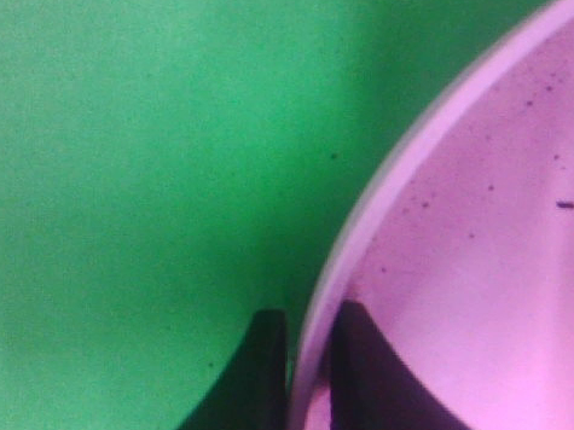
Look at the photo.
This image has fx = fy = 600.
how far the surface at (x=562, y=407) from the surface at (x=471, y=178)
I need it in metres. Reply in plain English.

~0.056 m

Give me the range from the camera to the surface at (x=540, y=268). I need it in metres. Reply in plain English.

Close to 0.127 m.

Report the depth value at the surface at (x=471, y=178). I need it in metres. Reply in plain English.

0.120 m, roughly.

